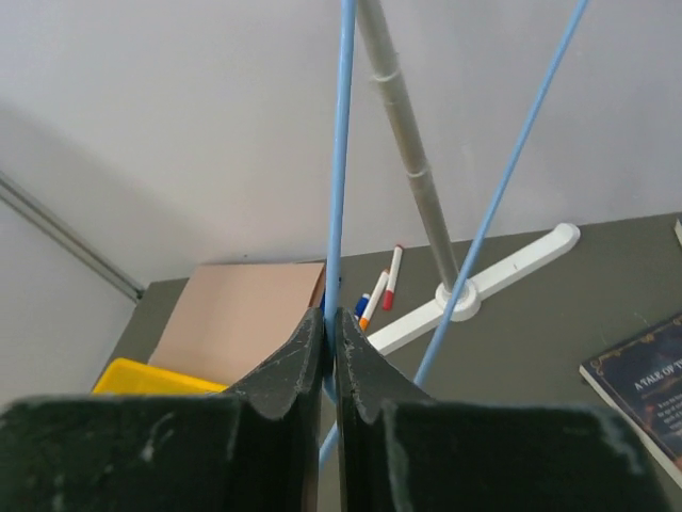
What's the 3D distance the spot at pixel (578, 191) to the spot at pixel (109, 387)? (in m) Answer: 0.781m
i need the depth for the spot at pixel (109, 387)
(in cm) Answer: 69.3cm
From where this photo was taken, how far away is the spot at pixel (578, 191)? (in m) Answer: 0.552m
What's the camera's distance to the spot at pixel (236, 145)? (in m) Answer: 0.594m
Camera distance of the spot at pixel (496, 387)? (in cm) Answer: 49.8cm
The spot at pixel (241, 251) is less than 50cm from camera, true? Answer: No
